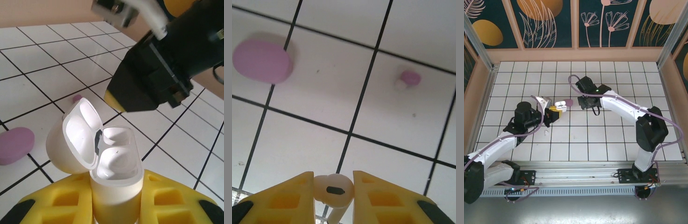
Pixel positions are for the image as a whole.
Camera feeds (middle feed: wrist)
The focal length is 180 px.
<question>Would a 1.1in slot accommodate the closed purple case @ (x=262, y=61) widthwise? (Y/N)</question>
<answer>N.</answer>
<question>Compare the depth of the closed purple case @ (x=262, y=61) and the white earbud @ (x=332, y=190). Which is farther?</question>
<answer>The closed purple case.</answer>
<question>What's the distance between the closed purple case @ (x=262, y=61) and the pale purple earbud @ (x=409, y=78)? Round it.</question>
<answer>6in.</answer>
